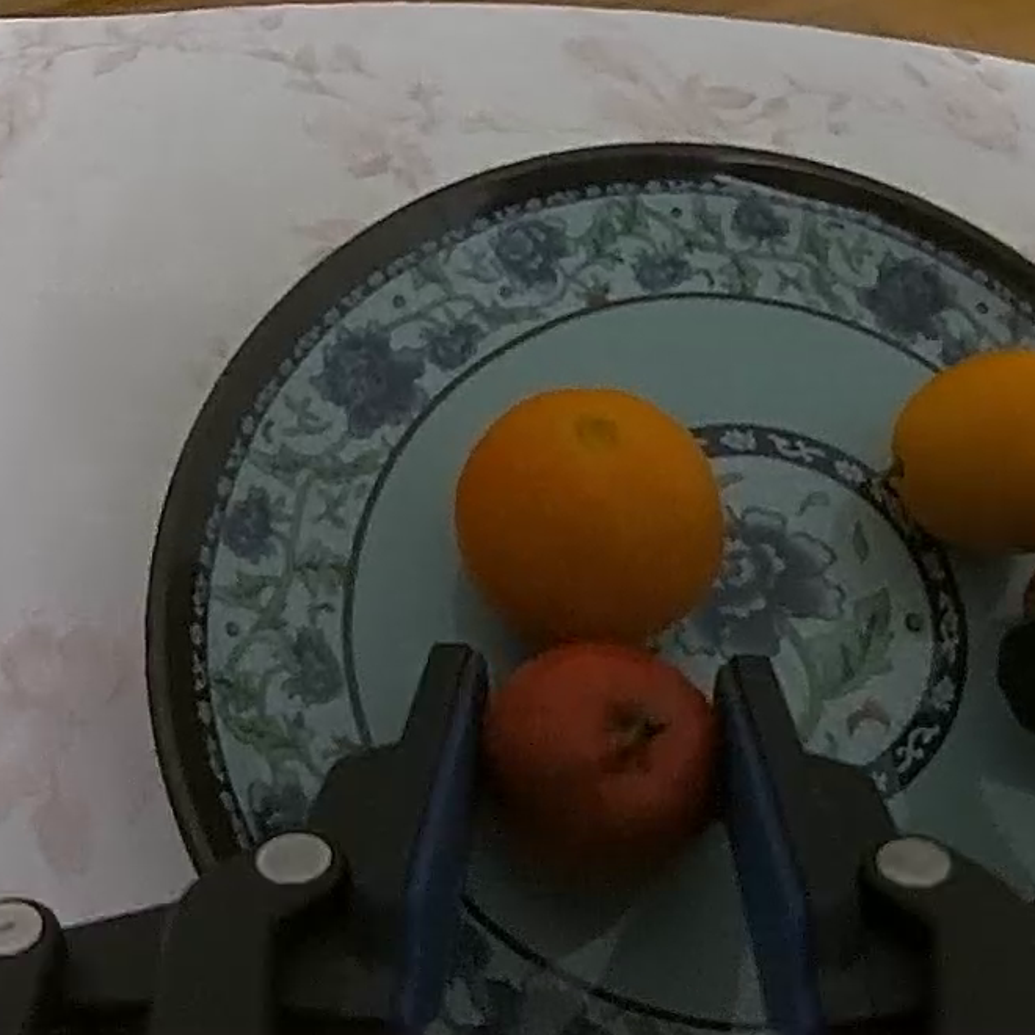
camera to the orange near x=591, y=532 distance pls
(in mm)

Looks like 116 mm.

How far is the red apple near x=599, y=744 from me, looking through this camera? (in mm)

Approximately 101 mm.

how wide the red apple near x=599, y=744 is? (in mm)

26 mm

